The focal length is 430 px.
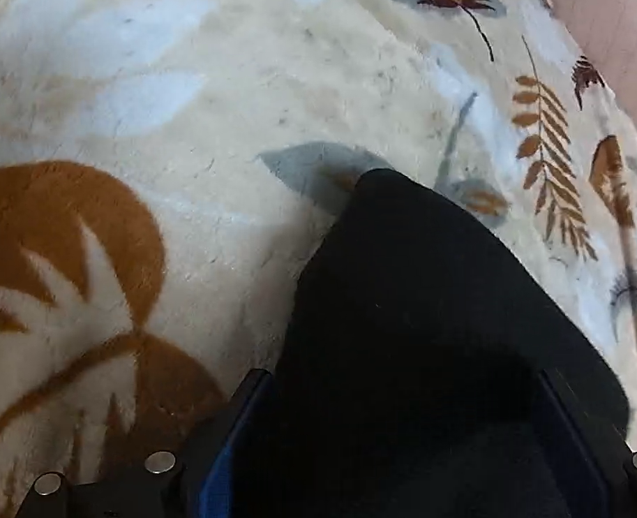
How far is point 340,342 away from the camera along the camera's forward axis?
0.115 m

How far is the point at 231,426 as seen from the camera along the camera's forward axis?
3.60 inches

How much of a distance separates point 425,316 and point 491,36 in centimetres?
23.1

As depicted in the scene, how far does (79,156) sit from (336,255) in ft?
0.260

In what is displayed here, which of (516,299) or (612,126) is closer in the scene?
(516,299)

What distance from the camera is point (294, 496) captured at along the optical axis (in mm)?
99

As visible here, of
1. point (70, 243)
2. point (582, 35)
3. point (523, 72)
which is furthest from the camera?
point (582, 35)

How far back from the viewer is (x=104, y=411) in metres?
0.094

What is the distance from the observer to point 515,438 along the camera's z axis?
0.377ft

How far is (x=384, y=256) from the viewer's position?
12.5 cm

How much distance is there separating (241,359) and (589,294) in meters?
0.284

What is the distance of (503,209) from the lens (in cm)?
21.8

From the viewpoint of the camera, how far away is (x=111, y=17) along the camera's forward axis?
10.9 cm

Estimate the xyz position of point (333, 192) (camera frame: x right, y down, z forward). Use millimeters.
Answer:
(5, -23, 149)

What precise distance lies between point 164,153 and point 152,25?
46 mm

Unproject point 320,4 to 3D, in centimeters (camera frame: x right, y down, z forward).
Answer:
(-0.4, -10.8, 16.1)

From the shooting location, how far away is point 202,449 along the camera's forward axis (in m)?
0.085

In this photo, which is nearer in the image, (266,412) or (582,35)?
(266,412)

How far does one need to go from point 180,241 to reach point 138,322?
0.025m

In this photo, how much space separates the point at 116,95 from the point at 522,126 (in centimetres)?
24.9

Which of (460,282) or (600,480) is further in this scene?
(460,282)

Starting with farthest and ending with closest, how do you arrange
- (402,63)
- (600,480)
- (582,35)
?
(582,35) → (402,63) → (600,480)

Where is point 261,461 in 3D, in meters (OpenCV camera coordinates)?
(-0.017, 0.052, 0.103)
